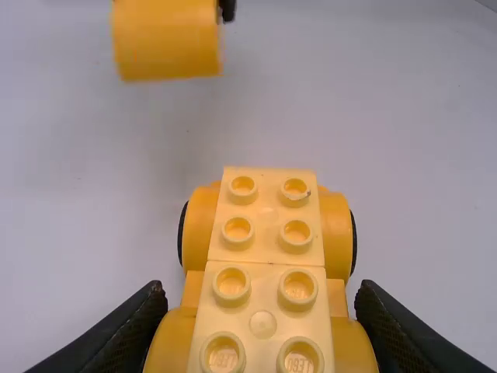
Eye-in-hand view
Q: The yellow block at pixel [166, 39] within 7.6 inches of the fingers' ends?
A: yes
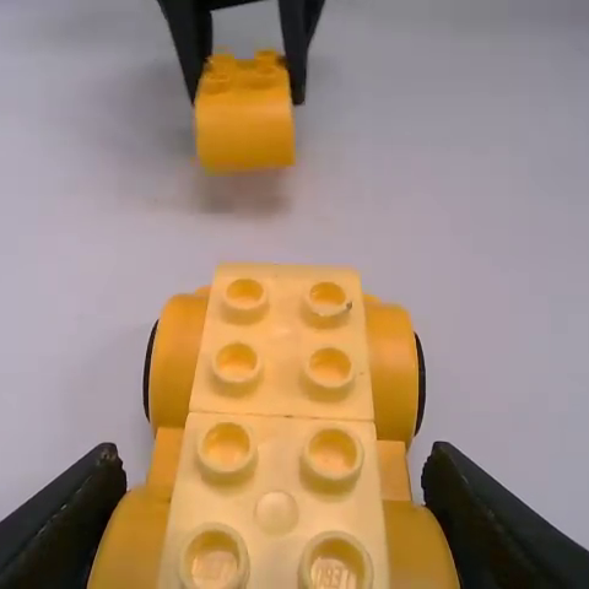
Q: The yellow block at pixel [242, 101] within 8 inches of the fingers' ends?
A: yes
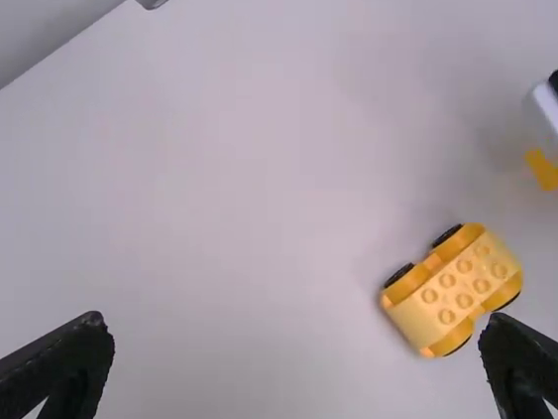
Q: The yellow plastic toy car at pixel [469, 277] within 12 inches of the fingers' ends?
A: yes
